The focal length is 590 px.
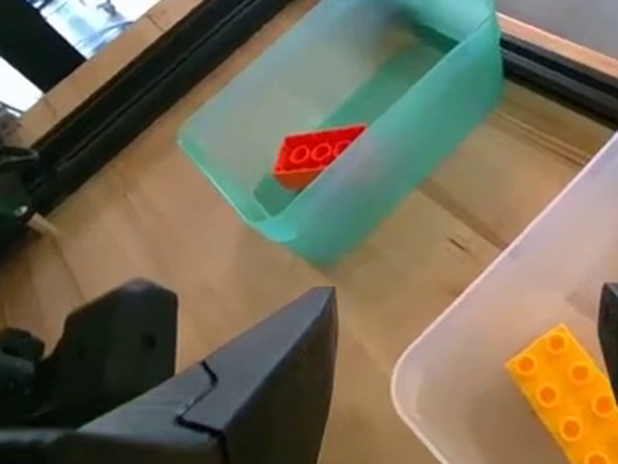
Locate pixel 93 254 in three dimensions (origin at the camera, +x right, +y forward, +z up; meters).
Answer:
(-0.158, 0.479, -0.016)

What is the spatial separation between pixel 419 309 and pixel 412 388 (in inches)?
3.27

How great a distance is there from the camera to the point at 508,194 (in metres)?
0.32

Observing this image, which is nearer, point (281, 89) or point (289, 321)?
point (289, 321)

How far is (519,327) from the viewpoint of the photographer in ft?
0.87

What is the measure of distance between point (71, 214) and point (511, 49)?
1.224ft

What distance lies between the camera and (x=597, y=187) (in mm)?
239

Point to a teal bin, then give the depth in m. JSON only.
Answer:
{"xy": [435, 35], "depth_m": 0.396}

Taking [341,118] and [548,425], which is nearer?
[548,425]

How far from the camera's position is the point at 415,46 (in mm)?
422

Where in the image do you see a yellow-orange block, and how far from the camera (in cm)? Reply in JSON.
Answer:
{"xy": [571, 406], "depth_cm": 22.6}

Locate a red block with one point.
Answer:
[318, 153]

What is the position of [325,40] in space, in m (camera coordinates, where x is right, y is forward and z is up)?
(0.012, 0.408, 0.133)

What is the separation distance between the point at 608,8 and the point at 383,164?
57.67 inches

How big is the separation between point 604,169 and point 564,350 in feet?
0.26

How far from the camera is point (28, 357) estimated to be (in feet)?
0.89

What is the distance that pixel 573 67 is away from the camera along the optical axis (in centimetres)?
32.0

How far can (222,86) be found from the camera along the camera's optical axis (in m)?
0.52

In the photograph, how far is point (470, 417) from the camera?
26.8cm

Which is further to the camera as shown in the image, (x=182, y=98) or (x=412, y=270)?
(x=182, y=98)
